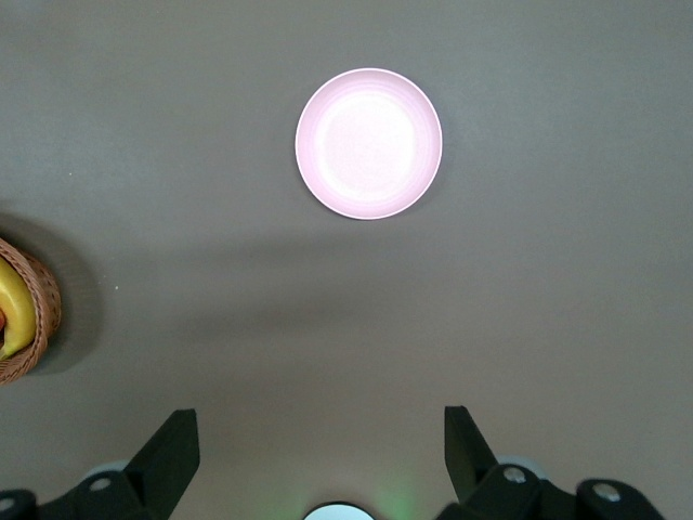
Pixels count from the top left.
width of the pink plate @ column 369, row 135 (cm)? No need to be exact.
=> roughly 20 centimeters
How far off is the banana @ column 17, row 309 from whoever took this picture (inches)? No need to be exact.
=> roughly 23 inches
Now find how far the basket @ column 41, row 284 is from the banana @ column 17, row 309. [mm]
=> roughly 45 millimeters
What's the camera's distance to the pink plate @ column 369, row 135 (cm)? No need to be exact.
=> roughly 57 centimeters
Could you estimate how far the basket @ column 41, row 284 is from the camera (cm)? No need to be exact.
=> roughly 61 centimeters
